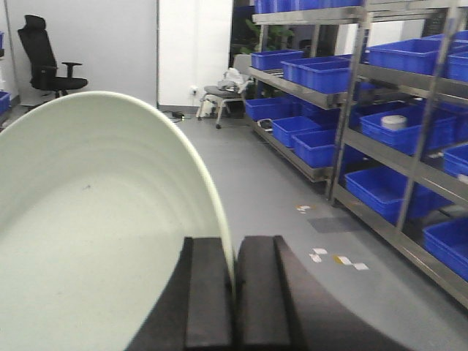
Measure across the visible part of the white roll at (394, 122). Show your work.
True span ≈ 14.1 cm
Edges: (381, 122), (406, 122)
Span in the image = 406 − 381 = 25 px
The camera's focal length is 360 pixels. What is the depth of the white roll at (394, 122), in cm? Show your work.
Depth = focal length × true span ÷ span in the image = 360 × 14.1 ÷ 25 = 203.0 cm
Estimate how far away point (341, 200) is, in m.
2.467
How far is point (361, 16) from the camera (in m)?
2.187
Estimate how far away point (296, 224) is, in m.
2.229
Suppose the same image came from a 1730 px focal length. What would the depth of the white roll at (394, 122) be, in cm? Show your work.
Depth = focal length × true span ÷ span in the image = 1730 × 14.1 ÷ 25 = 975.7 cm
